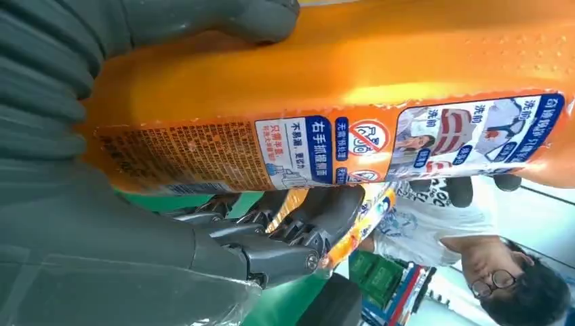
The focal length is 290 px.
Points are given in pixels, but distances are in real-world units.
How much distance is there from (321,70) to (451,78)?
0.125 ft

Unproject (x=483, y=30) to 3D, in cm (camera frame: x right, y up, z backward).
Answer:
(5.7, 3.9, -8.4)

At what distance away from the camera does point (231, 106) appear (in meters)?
0.094

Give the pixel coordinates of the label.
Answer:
(319, 151)

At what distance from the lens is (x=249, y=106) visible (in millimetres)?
93

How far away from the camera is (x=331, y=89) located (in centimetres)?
8.9

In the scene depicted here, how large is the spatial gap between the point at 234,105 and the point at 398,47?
0.173 feet

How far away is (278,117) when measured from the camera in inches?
3.65

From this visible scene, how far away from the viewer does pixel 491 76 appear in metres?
0.084

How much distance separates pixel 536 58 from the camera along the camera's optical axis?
82 mm

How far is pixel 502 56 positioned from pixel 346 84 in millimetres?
45

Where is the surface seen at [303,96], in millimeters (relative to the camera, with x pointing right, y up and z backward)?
(5, 21, -90)

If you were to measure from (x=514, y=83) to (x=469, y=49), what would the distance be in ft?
0.053

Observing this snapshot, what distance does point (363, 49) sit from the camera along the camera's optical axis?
8.8 centimetres

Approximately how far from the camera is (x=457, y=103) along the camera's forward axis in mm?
86
